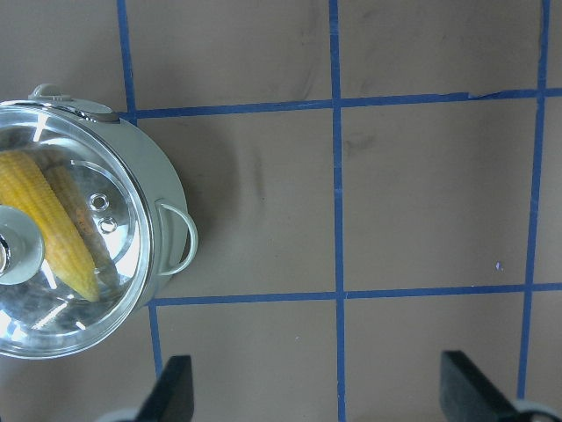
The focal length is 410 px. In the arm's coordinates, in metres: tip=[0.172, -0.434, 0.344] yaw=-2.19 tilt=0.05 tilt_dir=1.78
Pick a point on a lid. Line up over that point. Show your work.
Lid: at (75, 221)
Spot straight below the gripper: (303, 221)
Offset right in the picture ≈ -0.242 m
Offset up in the picture ≈ 0.015 m
Picture right, in the arm's axes = (cos(yaw), sin(yaw)) = (cos(-2.19), sin(-2.19)) = (-0.580, -0.814)
Picture up, in the arm's axes = (-sin(yaw), cos(yaw)) = (0.814, -0.580)
Move = offset right · picture right + offset up · picture up = -0.242 · (-0.580, -0.814) + 0.015 · (0.814, -0.580) = (0.153, 0.188) m
New position = tip + move = (0.172, -0.434) + (0.153, 0.188) = (0.325, -0.246) m
Length of the move = √(0.153² + 0.188²) = 0.242 m
Lined up already (within 0.02 m)? 0.242 ≥ 0.02, so no
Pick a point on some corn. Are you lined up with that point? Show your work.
Corn: at (26, 191)
Spot straight below the gripper: (303, 221)
Offset right in the picture ≈ -0.280 m
Offset up in the picture ≈ 0.051 m
Picture right, in the arm's axes = (cos(yaw), sin(yaw)) = (cos(-2.19), sin(-2.19)) = (-0.580, -0.814)
Picture up, in the arm's axes = (-sin(yaw), cos(yaw)) = (0.814, -0.580)
Move = offset right · picture right + offset up · picture up = -0.280 · (-0.580, -0.814) + 0.051 · (0.814, -0.580) = (0.204, 0.198) m
New position = tip + move = (0.172, -0.434) + (0.204, 0.198) = (0.376, -0.236) m
Length of the move = √(0.204² + 0.198²) = 0.284 m
Lined up (within 0.02 m)? 0.284 ≥ 0.02, so no
